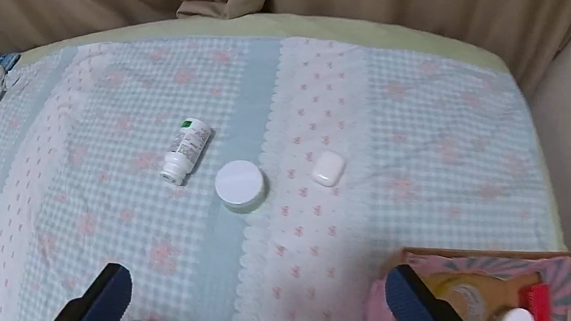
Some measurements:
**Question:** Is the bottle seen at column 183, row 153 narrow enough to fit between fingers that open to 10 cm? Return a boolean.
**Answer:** True

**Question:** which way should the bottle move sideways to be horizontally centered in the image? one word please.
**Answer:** Right

